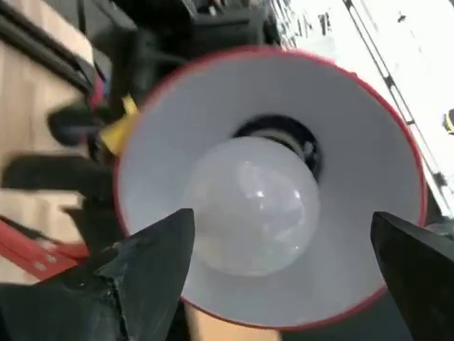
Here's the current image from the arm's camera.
Query: whats the distance to the lightbulb located at (x=252, y=218) from the gripper fingers
Answer in a sentence.
Result: The distance separating the lightbulb located at (x=252, y=218) from the fingertips is 0.6 in.
